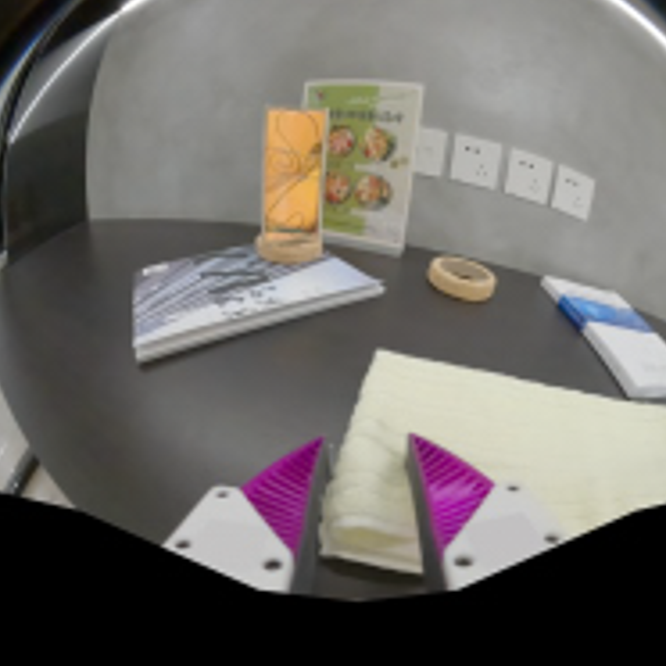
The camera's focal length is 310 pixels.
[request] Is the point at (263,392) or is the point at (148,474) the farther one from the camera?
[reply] point at (263,392)
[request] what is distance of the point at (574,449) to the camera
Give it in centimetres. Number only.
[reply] 17.1
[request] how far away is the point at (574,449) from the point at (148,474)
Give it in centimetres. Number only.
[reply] 30.7
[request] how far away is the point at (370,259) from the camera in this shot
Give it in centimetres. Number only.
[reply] 51.6
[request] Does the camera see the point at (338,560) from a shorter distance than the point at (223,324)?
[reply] Yes
